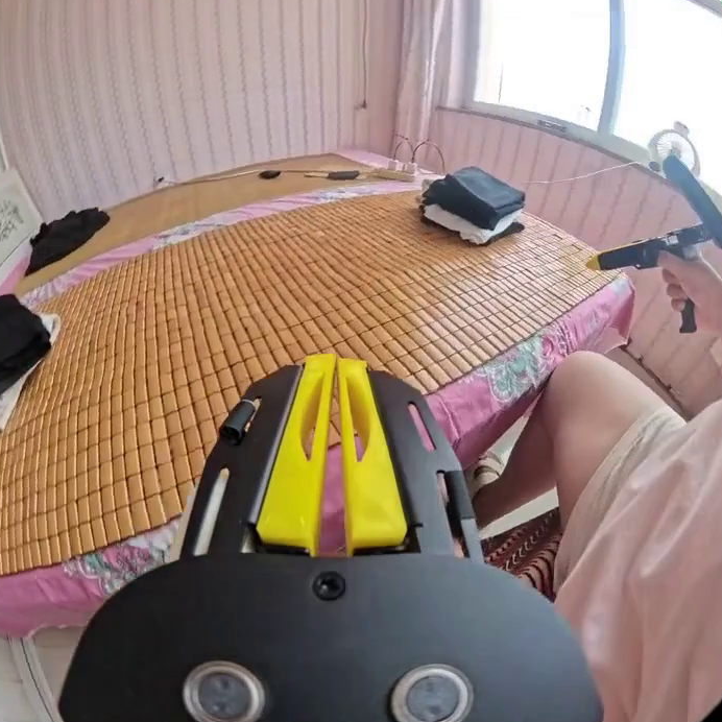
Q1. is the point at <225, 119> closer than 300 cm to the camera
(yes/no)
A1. yes

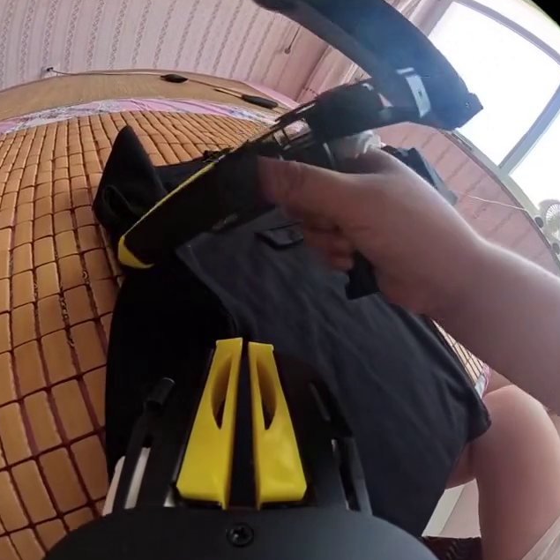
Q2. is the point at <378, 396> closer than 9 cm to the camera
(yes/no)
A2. no

